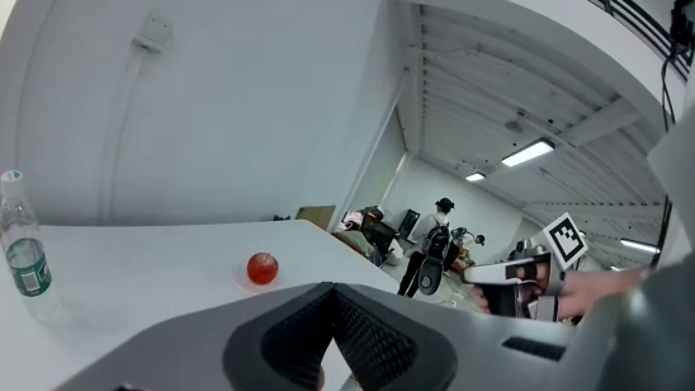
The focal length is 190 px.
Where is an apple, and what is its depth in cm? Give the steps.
Location: (263, 267)
Edge pixels: (246, 269), (278, 269)
Size in the image = 278 - 246 = 32 px
True size ~ 7.7 cm
Depth = focal length * true size / size in the image = 190 * 7.7 / 32 = 45.7 cm
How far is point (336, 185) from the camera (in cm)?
167.3
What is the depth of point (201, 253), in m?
0.45
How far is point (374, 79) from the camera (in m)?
1.35
